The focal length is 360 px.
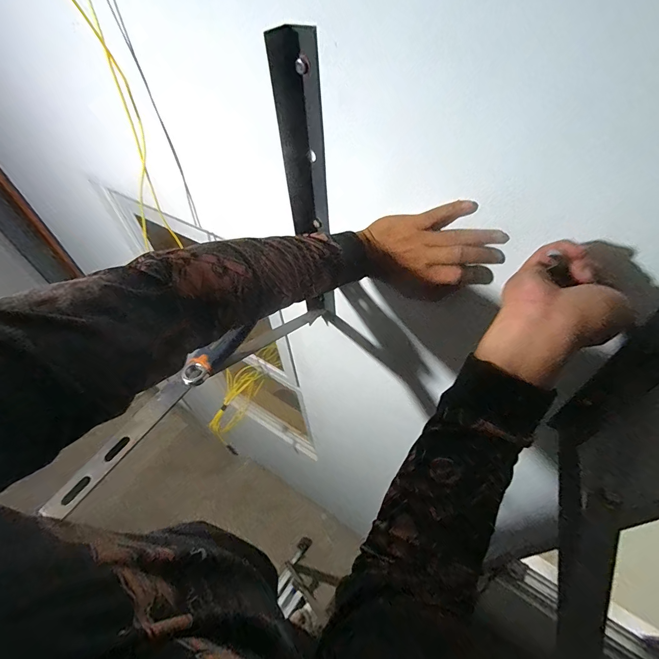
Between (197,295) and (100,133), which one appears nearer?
(197,295)

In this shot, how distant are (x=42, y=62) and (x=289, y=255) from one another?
1.133 ft

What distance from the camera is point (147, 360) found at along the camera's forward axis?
0.924 ft

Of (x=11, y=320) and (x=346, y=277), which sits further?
(x=346, y=277)

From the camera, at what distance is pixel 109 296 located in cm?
25.6

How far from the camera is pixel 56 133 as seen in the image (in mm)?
467

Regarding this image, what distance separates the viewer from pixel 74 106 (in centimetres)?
46.2

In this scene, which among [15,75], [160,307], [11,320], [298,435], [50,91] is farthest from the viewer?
[298,435]

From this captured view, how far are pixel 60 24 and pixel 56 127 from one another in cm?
11.6

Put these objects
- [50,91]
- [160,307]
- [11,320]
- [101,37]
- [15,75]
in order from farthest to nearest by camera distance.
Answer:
1. [101,37]
2. [50,91]
3. [15,75]
4. [160,307]
5. [11,320]

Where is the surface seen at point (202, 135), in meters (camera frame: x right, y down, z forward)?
(-0.248, -0.378, 0.693)

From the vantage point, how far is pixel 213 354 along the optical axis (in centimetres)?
41.3

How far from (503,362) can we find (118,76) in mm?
639

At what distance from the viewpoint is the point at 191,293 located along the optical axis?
11.65 inches

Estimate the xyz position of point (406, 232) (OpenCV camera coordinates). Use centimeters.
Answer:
(9.4, -11.8, 43.2)

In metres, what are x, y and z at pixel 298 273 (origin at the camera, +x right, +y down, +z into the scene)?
(-0.034, -0.062, 0.388)

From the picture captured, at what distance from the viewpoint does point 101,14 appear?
471mm

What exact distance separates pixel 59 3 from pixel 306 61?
0.920 ft

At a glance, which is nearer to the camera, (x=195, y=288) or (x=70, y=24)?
(x=195, y=288)

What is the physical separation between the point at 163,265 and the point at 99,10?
0.44 m

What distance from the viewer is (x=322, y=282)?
41.6cm

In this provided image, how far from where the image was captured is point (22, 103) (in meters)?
0.41

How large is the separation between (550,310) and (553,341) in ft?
0.08
